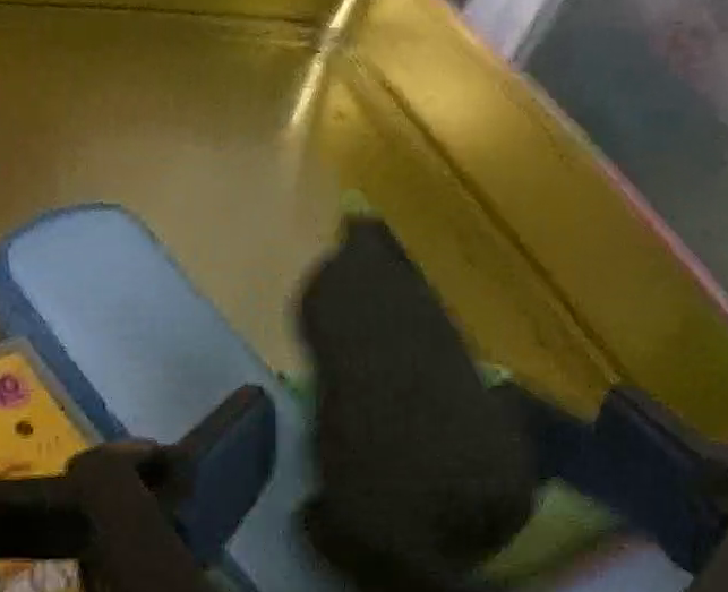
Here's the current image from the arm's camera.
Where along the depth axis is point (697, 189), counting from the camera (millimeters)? About 421 millimeters.
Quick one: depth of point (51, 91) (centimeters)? It's roughly 32.0 centimeters from the lens.
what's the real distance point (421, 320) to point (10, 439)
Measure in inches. I'd say 3.9 inches.
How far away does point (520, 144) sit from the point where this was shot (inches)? It's 13.8 inches away.
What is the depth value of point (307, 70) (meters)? 0.414 meters, roughly.
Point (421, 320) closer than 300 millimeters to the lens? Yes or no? yes
